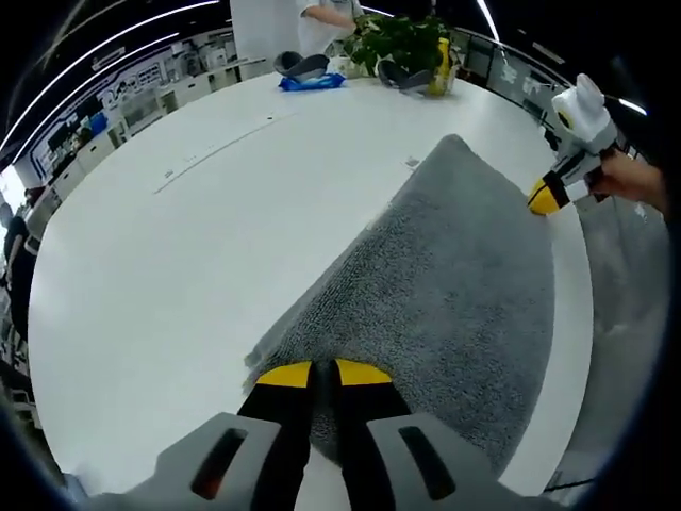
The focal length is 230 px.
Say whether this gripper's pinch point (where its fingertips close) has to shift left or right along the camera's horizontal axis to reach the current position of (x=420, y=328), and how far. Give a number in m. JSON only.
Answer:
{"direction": "right", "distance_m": 0.054}

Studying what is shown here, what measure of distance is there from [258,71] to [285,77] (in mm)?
2970

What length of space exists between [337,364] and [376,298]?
0.155 ft

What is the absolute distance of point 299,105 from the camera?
38.7cm

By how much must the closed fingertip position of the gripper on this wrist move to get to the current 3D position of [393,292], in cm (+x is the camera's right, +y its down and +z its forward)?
(3.9, -3.0, 0.9)

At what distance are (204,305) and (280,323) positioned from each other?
6.6cm

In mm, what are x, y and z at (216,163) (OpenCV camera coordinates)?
(-161, -132, 263)

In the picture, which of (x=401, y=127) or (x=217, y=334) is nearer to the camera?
(x=217, y=334)

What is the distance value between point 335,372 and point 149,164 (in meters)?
0.473

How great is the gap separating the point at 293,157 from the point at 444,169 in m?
0.177

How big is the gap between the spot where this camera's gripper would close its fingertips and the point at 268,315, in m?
0.048

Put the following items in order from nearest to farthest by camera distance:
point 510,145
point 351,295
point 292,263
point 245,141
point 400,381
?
point 400,381 < point 351,295 < point 292,263 < point 245,141 < point 510,145

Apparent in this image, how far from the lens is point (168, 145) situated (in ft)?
1.112

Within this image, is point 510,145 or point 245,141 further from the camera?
point 510,145

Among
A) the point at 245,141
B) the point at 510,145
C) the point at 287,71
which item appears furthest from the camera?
the point at 287,71

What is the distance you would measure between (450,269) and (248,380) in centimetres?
15.1

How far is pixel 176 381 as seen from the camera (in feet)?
0.373

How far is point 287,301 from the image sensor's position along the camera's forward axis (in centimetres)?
15.1

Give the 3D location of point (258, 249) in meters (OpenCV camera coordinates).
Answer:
(-0.061, -0.008, 0.177)

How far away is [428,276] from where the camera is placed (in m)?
0.139

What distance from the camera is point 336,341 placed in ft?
0.378

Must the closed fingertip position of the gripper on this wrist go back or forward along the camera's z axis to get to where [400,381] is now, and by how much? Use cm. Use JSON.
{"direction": "back", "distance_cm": 2.0}

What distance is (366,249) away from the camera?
147 mm

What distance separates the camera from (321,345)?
0.372ft

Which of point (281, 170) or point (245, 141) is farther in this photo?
point (245, 141)

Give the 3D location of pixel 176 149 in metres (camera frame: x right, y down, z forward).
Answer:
(-0.300, -0.209, 0.317)

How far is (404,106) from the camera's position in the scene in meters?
0.396
